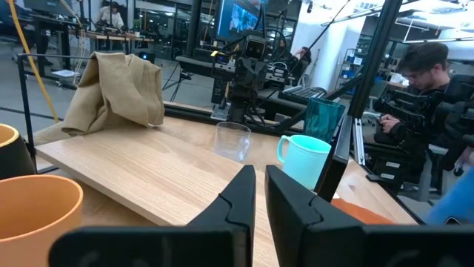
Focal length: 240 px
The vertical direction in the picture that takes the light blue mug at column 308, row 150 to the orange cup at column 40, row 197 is down.
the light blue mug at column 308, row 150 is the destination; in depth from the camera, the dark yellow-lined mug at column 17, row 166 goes farther
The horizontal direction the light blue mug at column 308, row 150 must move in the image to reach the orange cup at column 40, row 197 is left.
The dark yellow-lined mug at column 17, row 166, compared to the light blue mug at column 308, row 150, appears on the left side in the image.
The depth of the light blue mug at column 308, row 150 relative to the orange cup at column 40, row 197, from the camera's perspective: farther.
